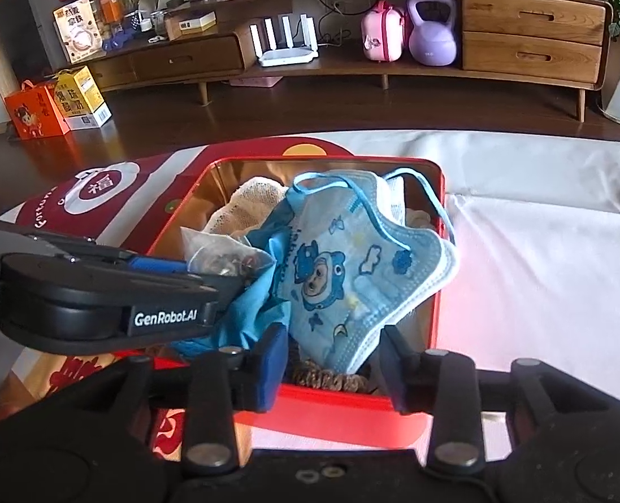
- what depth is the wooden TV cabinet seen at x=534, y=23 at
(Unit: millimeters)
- 1076 millimeters
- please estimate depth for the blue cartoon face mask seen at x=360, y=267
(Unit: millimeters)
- 201 millimeters
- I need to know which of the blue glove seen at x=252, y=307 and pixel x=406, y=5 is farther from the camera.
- pixel x=406, y=5
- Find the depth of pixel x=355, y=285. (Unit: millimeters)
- 199 millimeters
